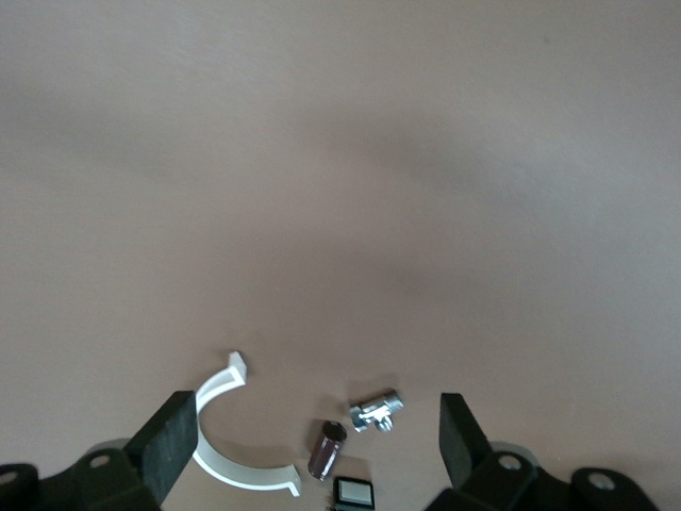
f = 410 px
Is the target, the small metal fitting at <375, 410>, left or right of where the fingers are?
Right
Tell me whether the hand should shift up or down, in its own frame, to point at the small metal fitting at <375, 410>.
Down
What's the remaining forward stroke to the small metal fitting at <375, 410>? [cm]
28 centimeters
